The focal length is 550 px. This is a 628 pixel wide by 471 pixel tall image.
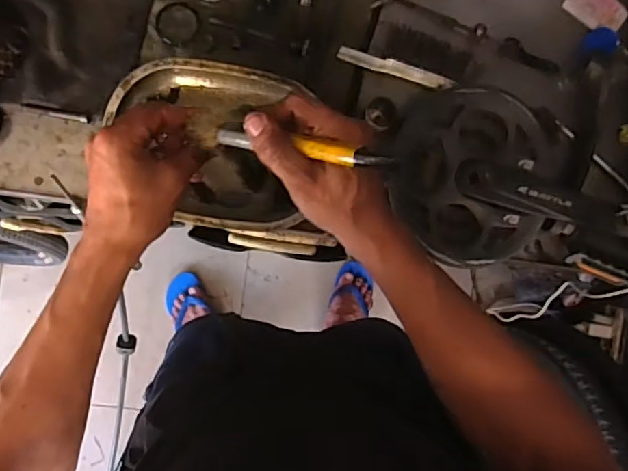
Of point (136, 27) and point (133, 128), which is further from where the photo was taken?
point (136, 27)

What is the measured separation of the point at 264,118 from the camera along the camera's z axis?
0.397m

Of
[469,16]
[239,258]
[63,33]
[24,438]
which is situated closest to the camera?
[24,438]

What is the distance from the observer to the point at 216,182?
564 mm

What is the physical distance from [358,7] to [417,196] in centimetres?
20.9

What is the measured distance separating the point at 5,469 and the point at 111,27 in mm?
417

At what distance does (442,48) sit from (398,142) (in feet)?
0.399

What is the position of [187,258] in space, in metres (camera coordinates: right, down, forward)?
(-0.331, 0.059, 1.417)

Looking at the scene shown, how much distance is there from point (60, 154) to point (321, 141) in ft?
0.995

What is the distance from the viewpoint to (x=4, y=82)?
54.9 cm

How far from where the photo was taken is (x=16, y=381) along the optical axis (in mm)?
377

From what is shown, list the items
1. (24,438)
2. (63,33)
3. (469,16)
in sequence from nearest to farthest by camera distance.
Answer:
(24,438) < (63,33) < (469,16)

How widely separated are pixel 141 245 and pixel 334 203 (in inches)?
5.83

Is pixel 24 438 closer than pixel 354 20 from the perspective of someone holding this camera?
Yes

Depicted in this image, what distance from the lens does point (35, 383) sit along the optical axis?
37.7cm

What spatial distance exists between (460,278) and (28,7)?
1.215 m

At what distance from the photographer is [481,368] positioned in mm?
402

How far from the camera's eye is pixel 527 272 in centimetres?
122.2

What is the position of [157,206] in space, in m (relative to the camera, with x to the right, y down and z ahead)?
(-0.119, -0.022, 0.412)

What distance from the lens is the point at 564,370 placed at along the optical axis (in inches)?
41.46

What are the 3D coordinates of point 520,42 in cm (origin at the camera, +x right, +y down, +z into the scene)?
(23.0, -21.4, 62.2)

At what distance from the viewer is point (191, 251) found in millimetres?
1421
